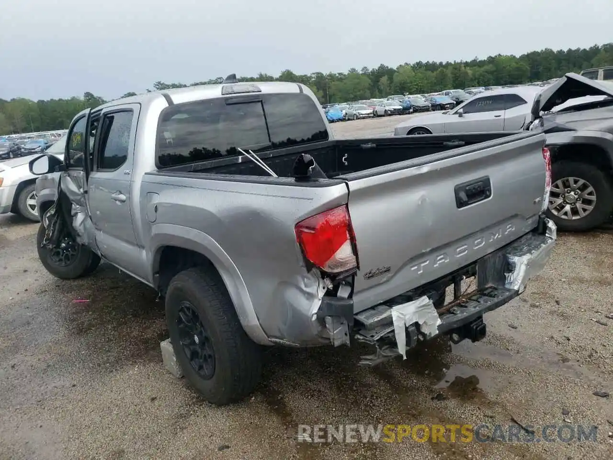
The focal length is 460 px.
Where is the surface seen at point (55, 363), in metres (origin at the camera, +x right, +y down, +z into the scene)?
(-2.09, 1.11, 3.85)

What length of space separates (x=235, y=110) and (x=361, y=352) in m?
2.20

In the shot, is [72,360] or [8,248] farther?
[8,248]

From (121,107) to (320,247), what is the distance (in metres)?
2.64

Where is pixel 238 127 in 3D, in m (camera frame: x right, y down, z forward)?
(-0.57, -0.85, 3.84)

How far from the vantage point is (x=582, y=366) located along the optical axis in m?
3.15

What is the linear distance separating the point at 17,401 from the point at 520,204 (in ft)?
12.3

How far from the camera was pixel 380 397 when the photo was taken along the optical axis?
9.87 ft

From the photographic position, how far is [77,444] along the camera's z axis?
284cm

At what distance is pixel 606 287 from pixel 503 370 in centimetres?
186

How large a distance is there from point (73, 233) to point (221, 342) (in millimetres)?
3337

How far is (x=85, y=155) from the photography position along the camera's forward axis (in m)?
4.33

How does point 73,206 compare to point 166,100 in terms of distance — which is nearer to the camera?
point 166,100

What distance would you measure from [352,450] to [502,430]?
862 millimetres

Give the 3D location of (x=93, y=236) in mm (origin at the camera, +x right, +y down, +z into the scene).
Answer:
(-2098, 68, 4555)

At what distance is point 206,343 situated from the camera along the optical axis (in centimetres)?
299

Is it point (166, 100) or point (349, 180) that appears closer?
point (349, 180)

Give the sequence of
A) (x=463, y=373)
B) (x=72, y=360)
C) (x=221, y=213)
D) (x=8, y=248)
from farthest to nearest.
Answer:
(x=8, y=248)
(x=72, y=360)
(x=463, y=373)
(x=221, y=213)

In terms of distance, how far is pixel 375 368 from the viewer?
336 cm

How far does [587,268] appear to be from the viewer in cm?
474

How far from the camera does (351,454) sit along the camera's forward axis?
8.38 ft

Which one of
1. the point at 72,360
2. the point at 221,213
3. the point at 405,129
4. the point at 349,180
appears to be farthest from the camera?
the point at 405,129

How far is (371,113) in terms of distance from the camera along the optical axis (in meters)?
43.6
